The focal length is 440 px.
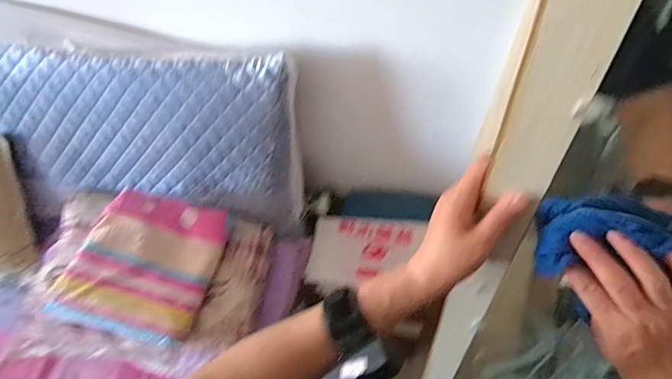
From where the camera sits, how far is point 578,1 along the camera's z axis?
0.24 metres

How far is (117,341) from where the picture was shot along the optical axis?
3.175 feet

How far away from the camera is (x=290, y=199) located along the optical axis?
44.95 inches

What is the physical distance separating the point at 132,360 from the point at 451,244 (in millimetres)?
943

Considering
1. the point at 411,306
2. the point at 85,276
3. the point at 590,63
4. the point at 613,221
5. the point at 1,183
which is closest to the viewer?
the point at 590,63

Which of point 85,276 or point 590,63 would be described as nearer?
point 590,63

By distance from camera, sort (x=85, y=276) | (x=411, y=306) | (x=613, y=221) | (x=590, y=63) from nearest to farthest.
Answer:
(x=590, y=63)
(x=613, y=221)
(x=411, y=306)
(x=85, y=276)

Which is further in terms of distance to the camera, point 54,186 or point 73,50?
point 54,186

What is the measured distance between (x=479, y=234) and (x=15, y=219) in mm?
1219

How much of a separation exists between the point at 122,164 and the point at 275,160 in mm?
377

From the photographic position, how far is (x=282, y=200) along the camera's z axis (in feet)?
3.66

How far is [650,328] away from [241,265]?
2.646ft

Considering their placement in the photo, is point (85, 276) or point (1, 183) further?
point (1, 183)

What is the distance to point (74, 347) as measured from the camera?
1030 millimetres

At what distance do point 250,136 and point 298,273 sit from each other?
41.2 cm

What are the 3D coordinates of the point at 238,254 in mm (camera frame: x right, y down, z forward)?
(-225, 151, 1022)

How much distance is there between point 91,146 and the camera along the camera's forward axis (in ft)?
3.40

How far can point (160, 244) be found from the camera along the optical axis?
961mm

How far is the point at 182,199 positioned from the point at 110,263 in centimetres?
24.5

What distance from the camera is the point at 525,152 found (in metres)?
0.33

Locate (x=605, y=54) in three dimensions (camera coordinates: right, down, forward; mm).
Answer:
(158, -79, 260)

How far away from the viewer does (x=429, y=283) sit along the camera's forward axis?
383 millimetres

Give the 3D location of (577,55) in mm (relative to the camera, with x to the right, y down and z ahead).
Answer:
(144, -80, 264)
